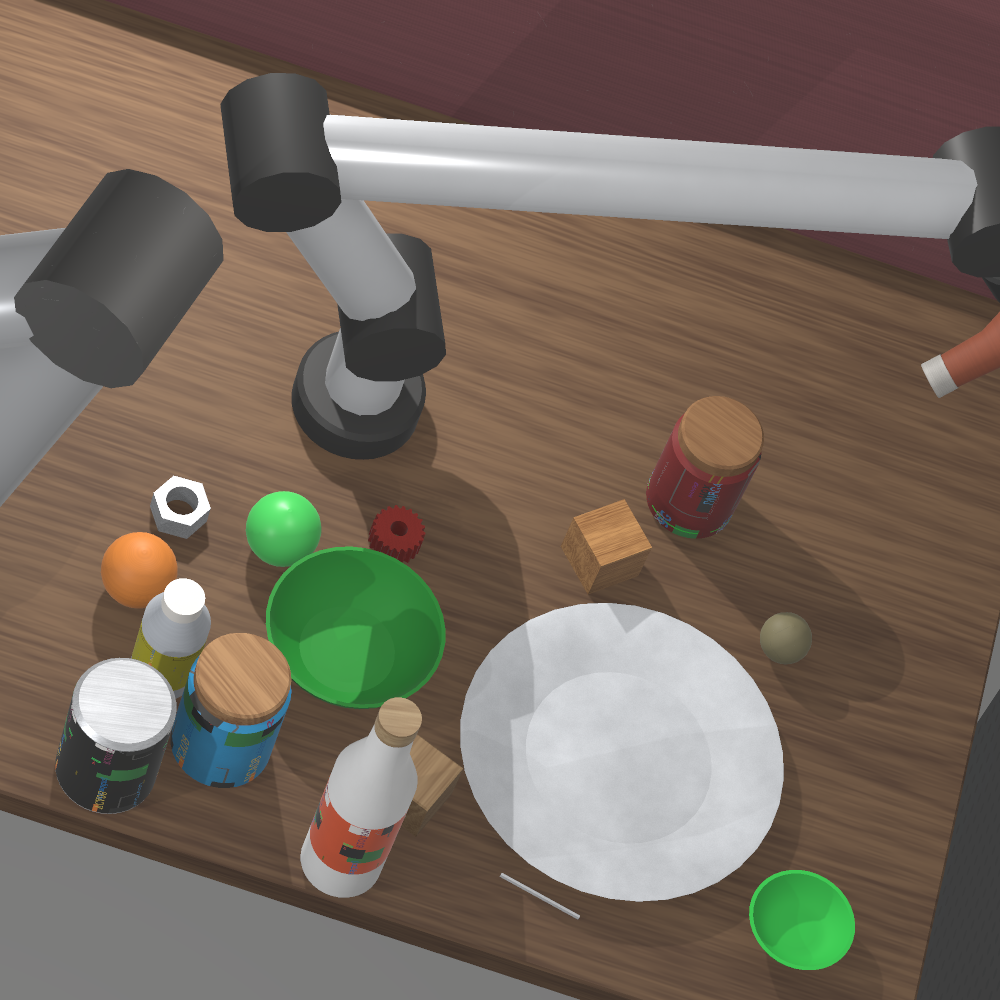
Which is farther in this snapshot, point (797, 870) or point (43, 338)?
point (797, 870)

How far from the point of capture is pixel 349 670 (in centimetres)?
321.8

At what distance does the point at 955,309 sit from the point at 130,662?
2.681 ft

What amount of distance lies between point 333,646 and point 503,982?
33.75 inches

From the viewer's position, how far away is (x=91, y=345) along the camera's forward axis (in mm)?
2685

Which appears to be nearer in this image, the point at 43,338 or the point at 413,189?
the point at 43,338

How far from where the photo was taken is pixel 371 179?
3011 millimetres

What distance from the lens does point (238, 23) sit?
136.37 inches

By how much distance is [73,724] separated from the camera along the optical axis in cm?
304.6

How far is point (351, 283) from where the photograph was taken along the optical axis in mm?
3125

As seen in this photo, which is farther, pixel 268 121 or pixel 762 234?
pixel 762 234

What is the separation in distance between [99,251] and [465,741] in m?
0.665

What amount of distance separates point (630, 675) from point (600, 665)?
2.4cm

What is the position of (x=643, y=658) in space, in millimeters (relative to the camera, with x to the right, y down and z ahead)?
(109, 120, 3271)

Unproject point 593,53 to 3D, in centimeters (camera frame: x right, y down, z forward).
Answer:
(7.3, -35.0, 338.4)

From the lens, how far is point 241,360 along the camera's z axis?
3339 mm

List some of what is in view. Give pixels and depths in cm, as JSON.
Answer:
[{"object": "bottle", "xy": [174, 632], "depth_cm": 310.1}, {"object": "ball", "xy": [138, 568], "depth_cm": 316.7}]

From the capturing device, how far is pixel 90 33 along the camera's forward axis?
3463 mm
